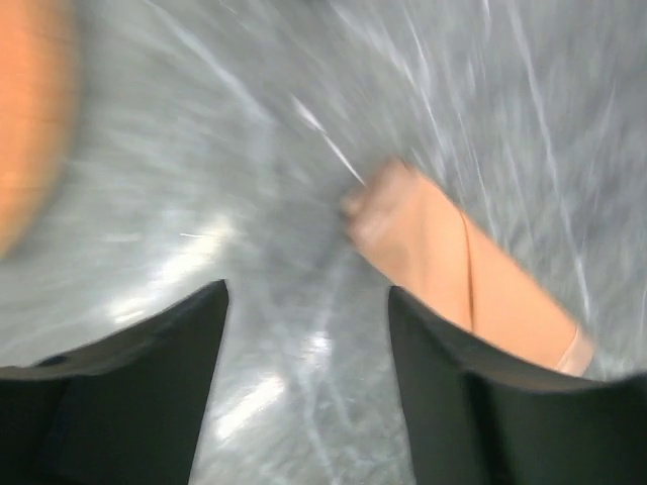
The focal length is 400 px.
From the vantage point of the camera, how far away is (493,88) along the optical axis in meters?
0.356

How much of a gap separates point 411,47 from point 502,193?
0.153 metres

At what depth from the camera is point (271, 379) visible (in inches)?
13.12

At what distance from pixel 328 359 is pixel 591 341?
26.0cm

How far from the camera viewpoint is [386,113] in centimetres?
34.2

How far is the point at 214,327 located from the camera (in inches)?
5.25

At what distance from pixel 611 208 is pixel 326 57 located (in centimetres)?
30.7

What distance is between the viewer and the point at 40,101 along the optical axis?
0.899ft

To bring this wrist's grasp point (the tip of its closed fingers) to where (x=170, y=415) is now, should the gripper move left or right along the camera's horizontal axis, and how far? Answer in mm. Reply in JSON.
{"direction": "left", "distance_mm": 31}

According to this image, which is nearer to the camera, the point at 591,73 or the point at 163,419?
the point at 163,419

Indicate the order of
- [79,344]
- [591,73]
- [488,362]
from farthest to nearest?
[591,73] > [79,344] > [488,362]

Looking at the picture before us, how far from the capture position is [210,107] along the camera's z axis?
1.046 feet

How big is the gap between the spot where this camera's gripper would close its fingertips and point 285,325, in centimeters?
19.3

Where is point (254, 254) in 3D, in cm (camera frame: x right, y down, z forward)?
(-5.6, 0.8, 32.8)

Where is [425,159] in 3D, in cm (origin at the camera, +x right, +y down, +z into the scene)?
(9.1, -7.6, 34.8)

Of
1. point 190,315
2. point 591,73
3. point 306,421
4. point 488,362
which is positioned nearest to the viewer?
point 488,362

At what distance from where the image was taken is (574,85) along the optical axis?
0.369 metres

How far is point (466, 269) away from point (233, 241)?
19.7cm

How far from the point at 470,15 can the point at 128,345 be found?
39.1 cm

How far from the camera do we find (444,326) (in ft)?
0.331

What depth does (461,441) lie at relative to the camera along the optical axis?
70 millimetres

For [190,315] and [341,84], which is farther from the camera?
[341,84]

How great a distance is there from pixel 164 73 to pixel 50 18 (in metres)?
0.077

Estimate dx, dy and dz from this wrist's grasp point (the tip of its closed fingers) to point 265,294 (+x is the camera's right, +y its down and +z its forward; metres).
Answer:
(-0.041, 0.024, 0.181)

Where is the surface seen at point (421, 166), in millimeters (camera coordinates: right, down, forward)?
(87, -69, 348)

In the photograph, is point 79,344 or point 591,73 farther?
point 591,73

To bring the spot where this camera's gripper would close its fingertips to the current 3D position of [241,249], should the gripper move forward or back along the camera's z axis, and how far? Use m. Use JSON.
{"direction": "forward", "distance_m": 0.177}
